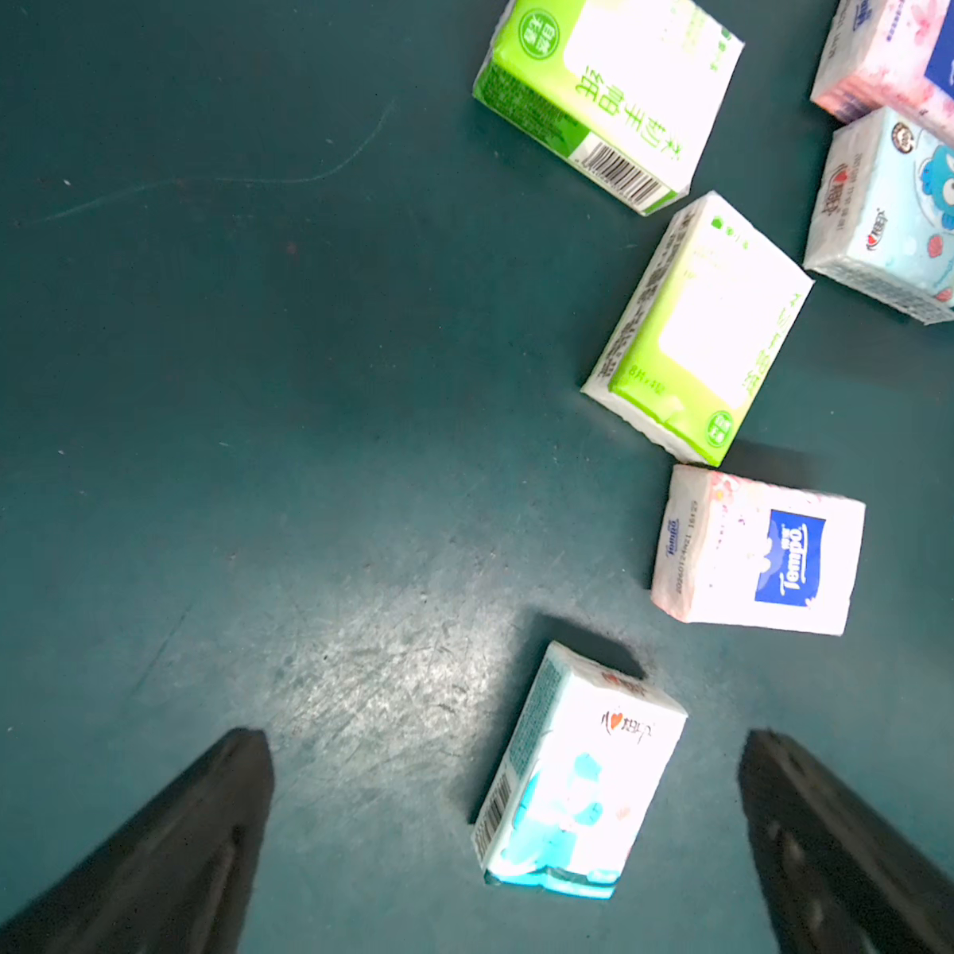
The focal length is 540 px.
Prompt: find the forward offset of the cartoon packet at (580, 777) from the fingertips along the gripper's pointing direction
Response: 0.056 m

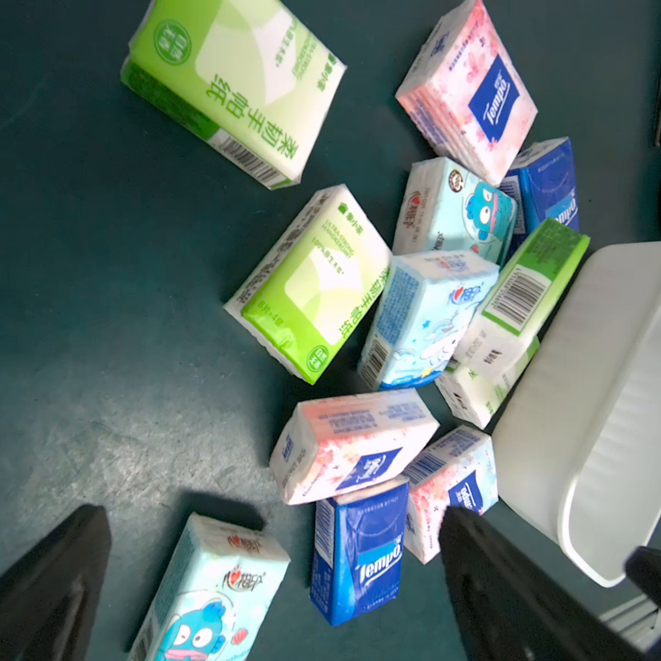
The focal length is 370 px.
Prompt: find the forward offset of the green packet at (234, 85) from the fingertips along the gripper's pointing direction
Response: 0.093 m

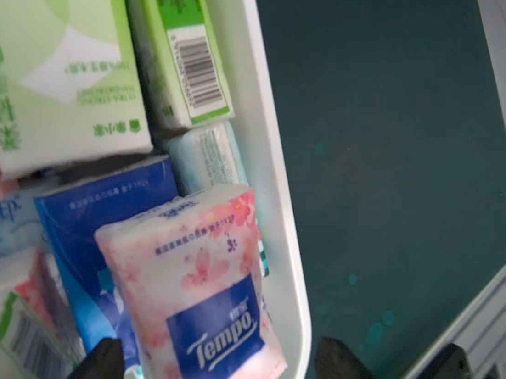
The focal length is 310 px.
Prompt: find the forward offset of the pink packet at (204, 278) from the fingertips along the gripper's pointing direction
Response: 0.014 m

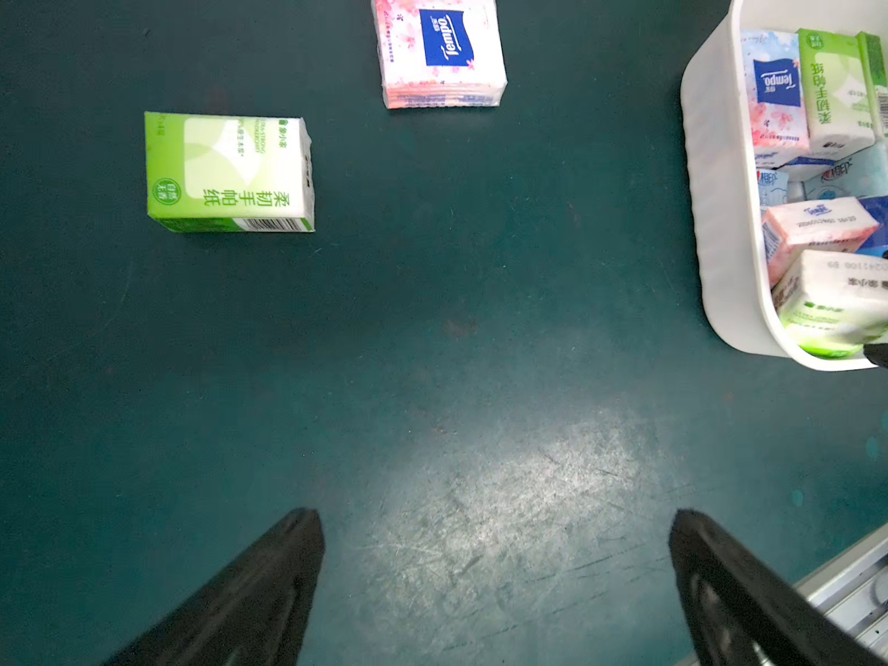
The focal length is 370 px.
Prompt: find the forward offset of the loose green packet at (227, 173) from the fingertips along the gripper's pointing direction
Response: 0.137 m

